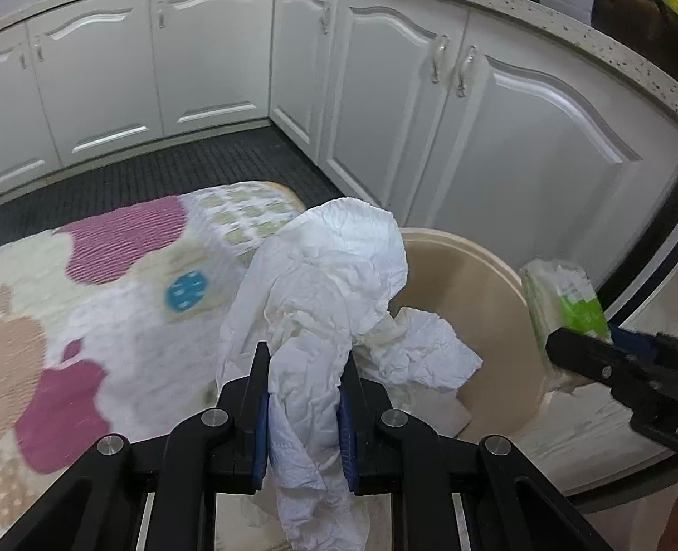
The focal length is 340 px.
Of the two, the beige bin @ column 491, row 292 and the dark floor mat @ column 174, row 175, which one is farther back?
dark floor mat
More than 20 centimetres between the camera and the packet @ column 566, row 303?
No.
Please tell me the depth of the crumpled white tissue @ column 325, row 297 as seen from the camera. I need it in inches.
4.5
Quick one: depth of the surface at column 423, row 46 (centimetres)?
59.5
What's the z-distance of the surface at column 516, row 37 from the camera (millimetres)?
416
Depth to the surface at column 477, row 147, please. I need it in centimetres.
59.8
